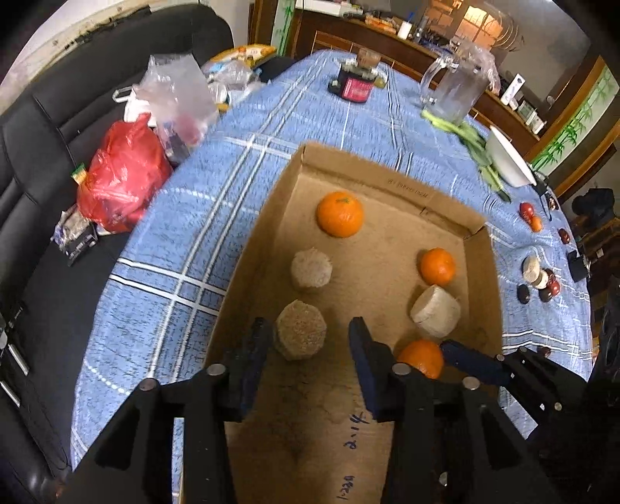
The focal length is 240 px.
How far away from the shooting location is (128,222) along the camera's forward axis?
1.395 feet

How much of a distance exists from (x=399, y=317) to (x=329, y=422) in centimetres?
9.2

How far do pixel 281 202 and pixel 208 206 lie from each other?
57 mm

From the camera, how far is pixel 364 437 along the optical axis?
0.411 feet

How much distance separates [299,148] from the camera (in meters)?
0.17

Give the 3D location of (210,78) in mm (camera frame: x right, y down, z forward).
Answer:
(-332, -615, 577)

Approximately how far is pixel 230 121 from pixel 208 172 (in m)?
0.09

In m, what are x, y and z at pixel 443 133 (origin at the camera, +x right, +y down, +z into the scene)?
(0.243, -0.232, 0.337)

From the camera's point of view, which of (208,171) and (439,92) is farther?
(439,92)

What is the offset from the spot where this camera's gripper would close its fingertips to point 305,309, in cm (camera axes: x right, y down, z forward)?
(-0.2, -0.8, 0.2)

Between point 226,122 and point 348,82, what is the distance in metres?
0.19

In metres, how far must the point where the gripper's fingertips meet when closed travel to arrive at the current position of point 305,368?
0.03

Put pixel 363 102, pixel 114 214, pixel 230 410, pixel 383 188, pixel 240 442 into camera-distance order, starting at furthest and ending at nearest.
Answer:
pixel 114 214, pixel 363 102, pixel 383 188, pixel 240 442, pixel 230 410

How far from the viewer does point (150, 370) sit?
0.11 m

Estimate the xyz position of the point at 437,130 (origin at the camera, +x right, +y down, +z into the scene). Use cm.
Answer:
(22.8, -23.3, 33.4)

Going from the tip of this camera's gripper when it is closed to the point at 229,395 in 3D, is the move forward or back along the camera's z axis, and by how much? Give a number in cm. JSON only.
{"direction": "back", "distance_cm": 6.3}

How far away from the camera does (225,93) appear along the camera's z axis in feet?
2.04

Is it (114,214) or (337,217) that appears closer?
(337,217)

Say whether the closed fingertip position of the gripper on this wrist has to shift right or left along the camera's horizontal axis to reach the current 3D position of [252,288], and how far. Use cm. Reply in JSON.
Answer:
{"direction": "left", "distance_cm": 3.6}

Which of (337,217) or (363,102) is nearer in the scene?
(337,217)

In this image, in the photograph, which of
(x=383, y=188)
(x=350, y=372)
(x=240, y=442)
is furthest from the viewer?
(x=383, y=188)

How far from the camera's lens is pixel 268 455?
4.33 inches

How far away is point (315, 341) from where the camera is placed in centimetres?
12.9

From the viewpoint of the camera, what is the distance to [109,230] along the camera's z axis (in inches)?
16.40

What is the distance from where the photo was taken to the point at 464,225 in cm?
20.7

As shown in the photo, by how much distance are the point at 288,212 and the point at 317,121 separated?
0.15 metres

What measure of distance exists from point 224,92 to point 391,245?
0.78 metres
